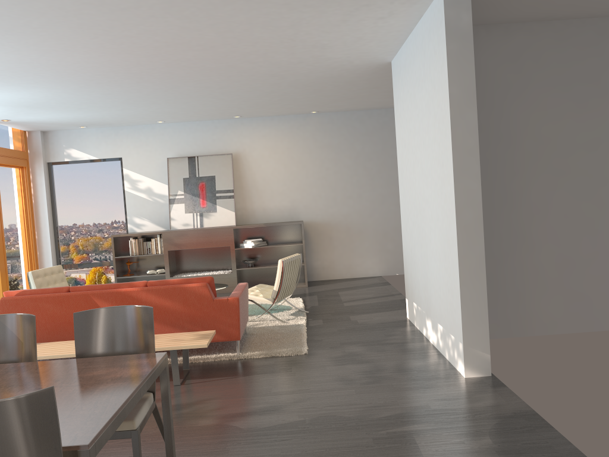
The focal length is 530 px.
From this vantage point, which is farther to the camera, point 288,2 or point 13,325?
point 288,2

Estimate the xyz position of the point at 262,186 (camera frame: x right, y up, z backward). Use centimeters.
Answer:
(-79, 70, -994)

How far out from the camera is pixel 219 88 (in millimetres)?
7223

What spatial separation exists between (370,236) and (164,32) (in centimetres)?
613

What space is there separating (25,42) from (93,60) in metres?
0.79

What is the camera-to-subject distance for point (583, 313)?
211 inches

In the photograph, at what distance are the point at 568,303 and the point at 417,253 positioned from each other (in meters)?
1.58

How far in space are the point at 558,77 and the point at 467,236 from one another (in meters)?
2.22

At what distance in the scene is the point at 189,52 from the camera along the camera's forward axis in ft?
17.9

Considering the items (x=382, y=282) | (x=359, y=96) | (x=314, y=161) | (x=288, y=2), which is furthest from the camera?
(x=314, y=161)

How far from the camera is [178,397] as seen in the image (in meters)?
4.32

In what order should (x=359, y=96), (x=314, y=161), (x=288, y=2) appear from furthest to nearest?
(x=314, y=161), (x=359, y=96), (x=288, y=2)

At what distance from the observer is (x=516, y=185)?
17.4 feet

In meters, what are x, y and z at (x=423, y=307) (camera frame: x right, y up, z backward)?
(1.27, -0.89, -5.62)

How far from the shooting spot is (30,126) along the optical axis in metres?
9.17

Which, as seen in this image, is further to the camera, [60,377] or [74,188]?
[74,188]

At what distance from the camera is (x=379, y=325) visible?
626cm

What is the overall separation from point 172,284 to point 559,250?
12.8 feet

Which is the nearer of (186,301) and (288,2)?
(288,2)

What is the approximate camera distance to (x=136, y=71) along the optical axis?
19.8 ft

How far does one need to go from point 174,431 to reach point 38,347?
1.96 meters

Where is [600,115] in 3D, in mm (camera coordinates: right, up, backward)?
(2965, 1083, -5285)

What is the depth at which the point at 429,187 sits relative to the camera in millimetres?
5017
